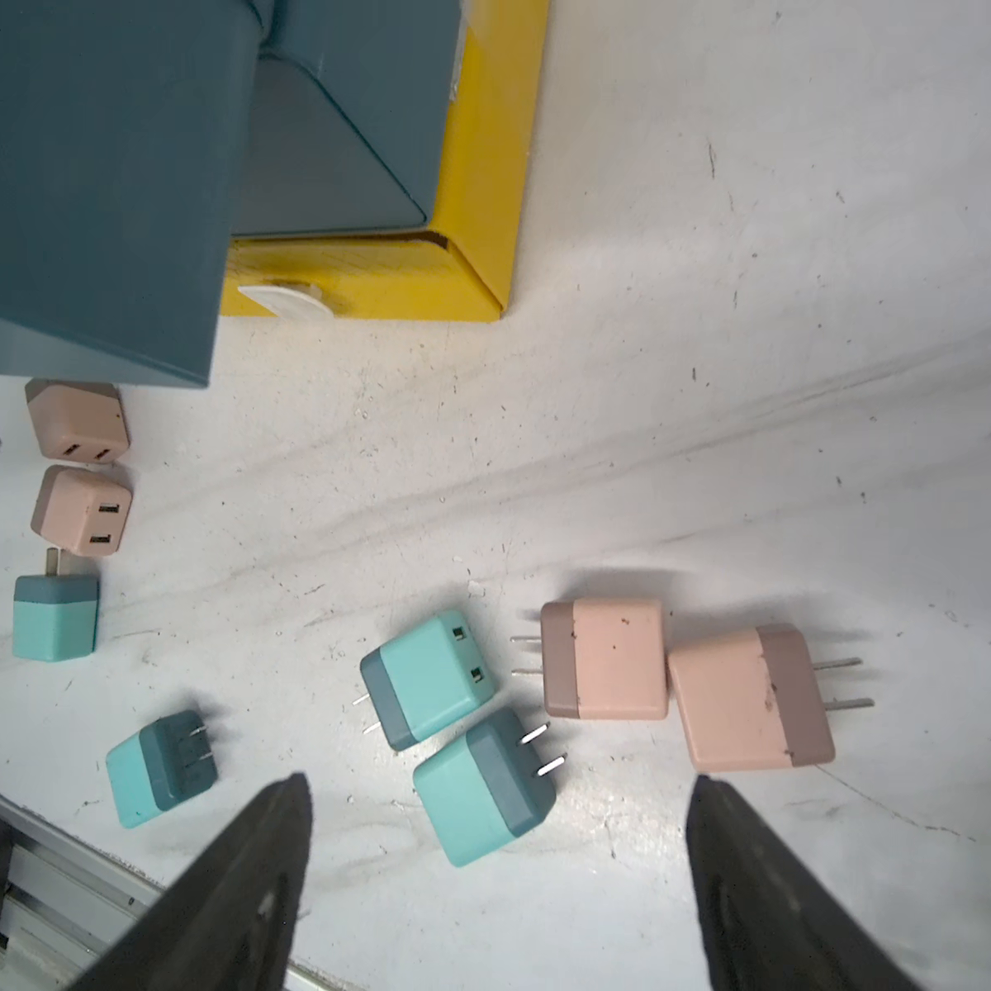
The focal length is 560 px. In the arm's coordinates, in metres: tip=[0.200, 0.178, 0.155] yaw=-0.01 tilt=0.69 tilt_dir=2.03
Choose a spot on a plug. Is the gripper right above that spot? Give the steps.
Plug: at (752, 710)
Spot straight below the gripper: (614, 690)
Error right in the picture ~ 0.047 m
Error up in the picture ~ -0.004 m
Picture right, in the arm's axes = (cos(yaw), sin(yaw)) = (cos(-0.01), sin(-0.01)) = (1.000, -0.010)
Picture up, in the arm's axes = (-sin(yaw), cos(yaw)) = (0.010, 1.000)
Move = error right * picture right + error up * picture up = 0.047 * (1.000, -0.010) + (-0.004) * (0.010, 1.000) = (0.047, -0.004) m
Target = tip + move = (0.200, 0.178) + (0.047, -0.004) = (0.247, 0.174) m
Distance to move = sqrt(0.047**2 + (-0.004)**2) = 0.047 m
Lined up (within 0.02 m)? 0.047 >= 0.02, so no
